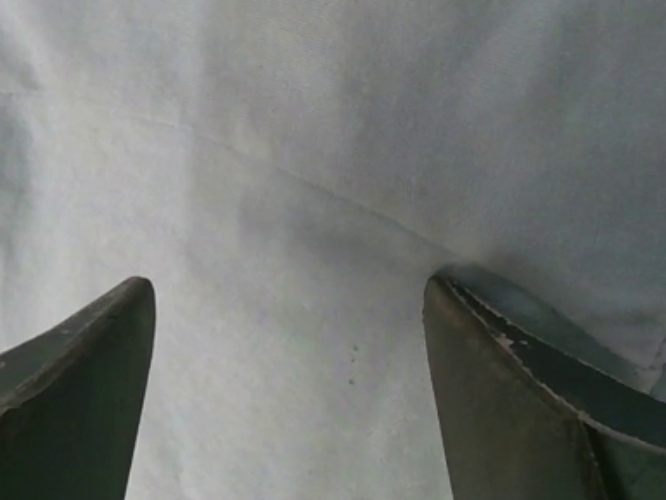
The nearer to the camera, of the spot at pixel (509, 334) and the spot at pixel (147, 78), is the spot at pixel (509, 334).
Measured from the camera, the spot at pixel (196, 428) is 20.1 cm away.
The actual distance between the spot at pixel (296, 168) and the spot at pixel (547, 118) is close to 5.8 cm.
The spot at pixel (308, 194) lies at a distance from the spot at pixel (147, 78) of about 5.3 cm.
